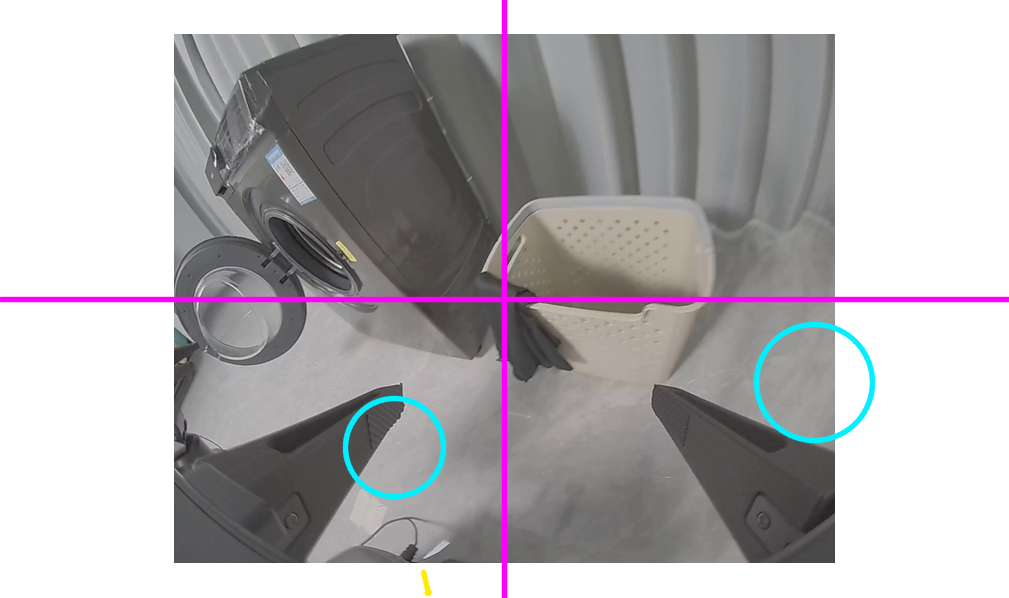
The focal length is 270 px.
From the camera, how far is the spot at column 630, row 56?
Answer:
Looking through the camera, the spot at column 630, row 56 is about 448 mm away.
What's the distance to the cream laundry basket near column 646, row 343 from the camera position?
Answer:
The cream laundry basket near column 646, row 343 sits 425 mm from the camera.
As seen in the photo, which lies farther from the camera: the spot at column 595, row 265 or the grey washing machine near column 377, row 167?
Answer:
When the spot at column 595, row 265 and the grey washing machine near column 377, row 167 are compared by camera distance, the farther is the spot at column 595, row 265.
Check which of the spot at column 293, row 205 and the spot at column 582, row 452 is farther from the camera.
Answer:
Of the two, the spot at column 293, row 205 and the spot at column 582, row 452, the farther is the spot at column 582, row 452.
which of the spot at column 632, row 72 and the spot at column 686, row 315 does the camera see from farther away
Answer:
Seen from the camera, of the spot at column 632, row 72 and the spot at column 686, row 315 the further one is the spot at column 632, row 72.
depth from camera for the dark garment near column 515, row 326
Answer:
In camera coordinates, the dark garment near column 515, row 326 has a depth of 487 mm.
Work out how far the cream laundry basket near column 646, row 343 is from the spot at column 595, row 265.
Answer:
Taking depth into account, the cream laundry basket near column 646, row 343 and the spot at column 595, row 265 are 287 mm apart.
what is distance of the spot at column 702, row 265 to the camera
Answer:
The z-distance from the camera to the spot at column 702, row 265 is 350 mm.
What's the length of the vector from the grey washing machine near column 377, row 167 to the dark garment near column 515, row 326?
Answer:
Taking depth into account, the grey washing machine near column 377, row 167 and the dark garment near column 515, row 326 are 409 mm apart.
